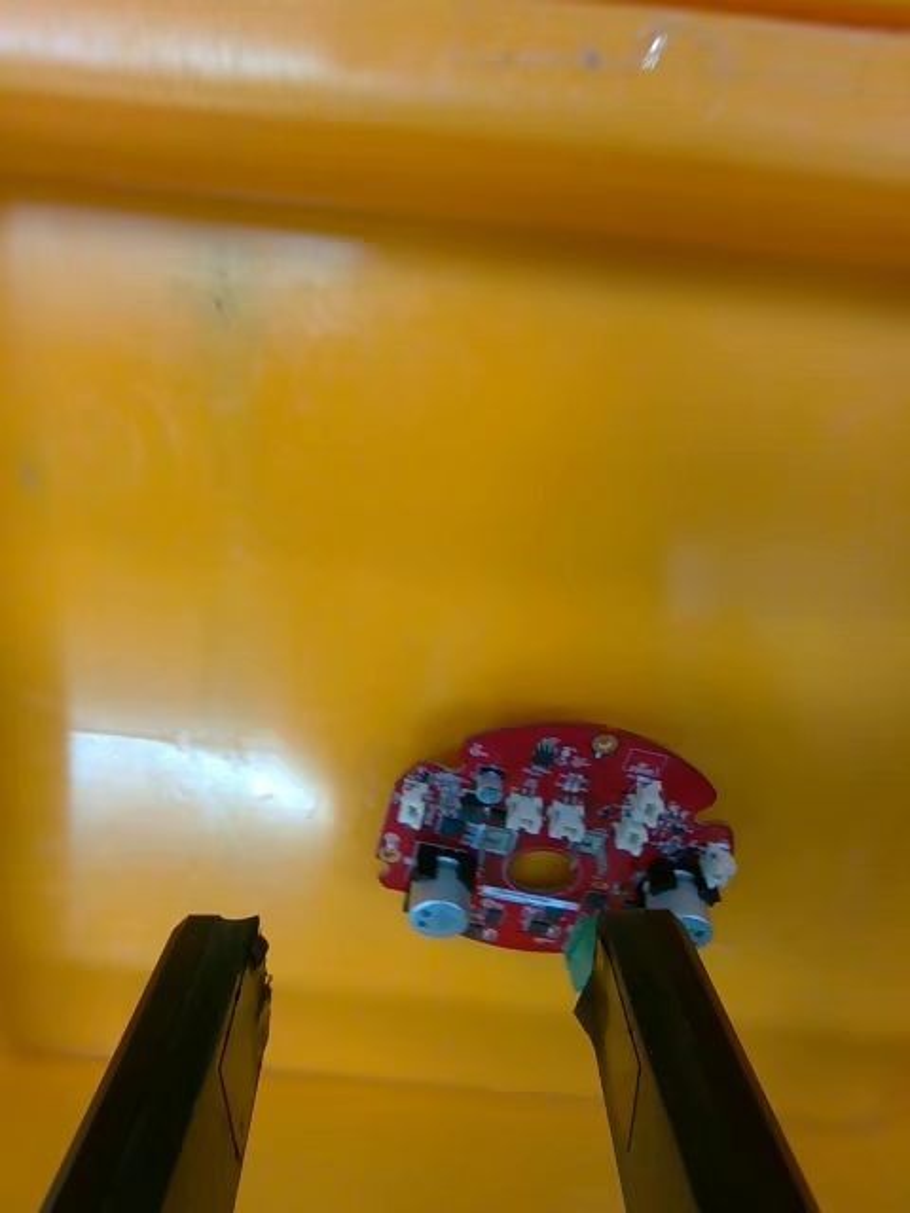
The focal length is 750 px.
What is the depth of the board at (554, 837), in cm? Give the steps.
Real size ≈ 9.4 cm
Edge pixels: (380, 837), (732, 837)
Size in the image = 732 - 380 = 352 px
Depth = focal length · real size / size in the image = 750 · 9.4 / 352 = 20.0 cm
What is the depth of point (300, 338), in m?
0.16
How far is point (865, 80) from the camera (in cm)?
8.5
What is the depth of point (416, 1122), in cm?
24.8
